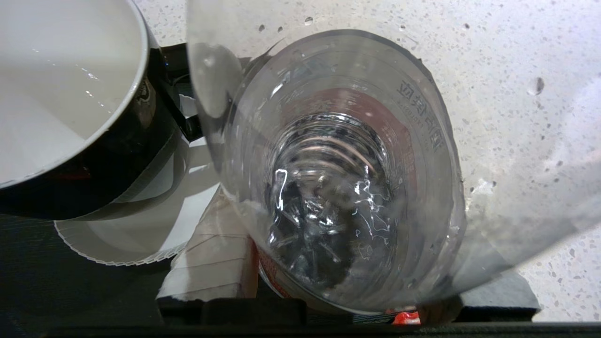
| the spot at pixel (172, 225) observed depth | 0.17 m |
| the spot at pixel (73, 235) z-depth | 0.16 m |
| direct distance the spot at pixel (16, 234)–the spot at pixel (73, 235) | 0.04 m |
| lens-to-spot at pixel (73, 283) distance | 0.16 m |
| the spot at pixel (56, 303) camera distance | 0.16 m |
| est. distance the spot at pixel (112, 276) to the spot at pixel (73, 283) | 0.02 m |
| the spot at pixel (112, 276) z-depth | 0.17 m |
